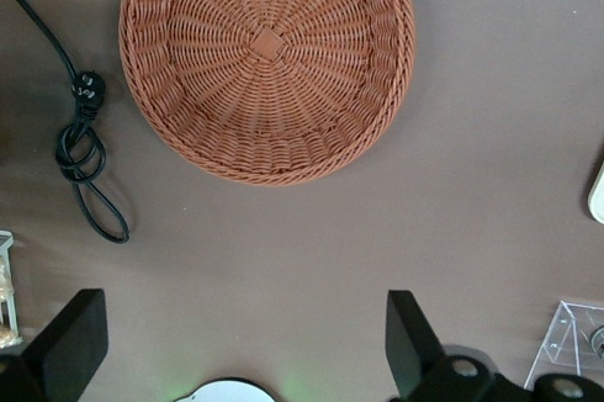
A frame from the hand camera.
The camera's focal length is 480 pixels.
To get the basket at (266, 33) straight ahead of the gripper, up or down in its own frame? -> up
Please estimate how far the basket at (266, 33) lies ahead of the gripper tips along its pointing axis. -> approx. 36.1 centimeters
